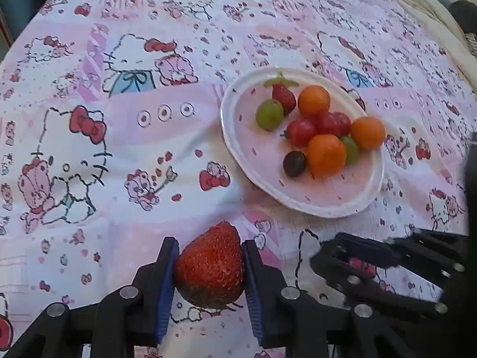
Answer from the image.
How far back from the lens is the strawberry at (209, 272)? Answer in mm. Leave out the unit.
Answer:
93
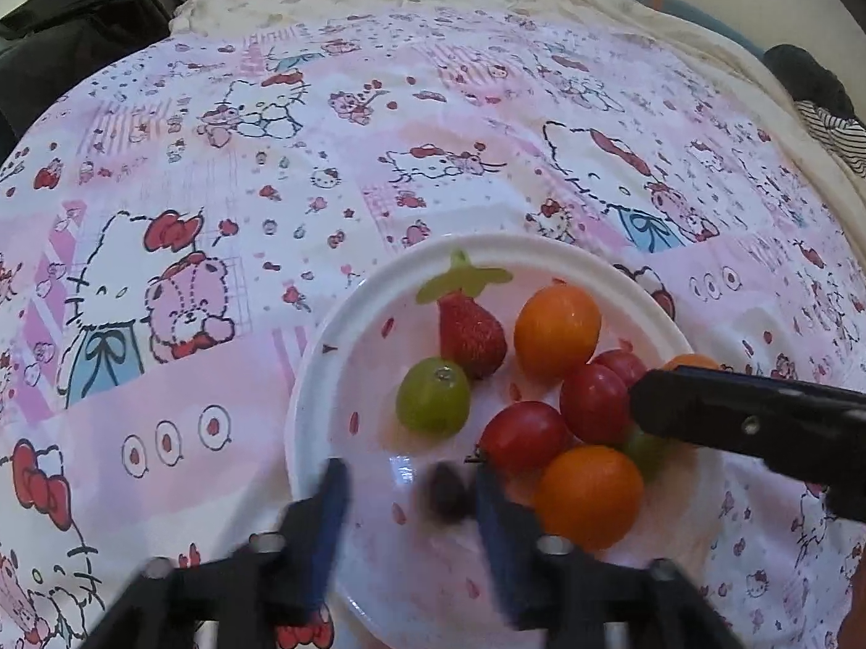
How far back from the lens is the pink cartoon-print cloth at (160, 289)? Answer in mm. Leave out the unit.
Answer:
153
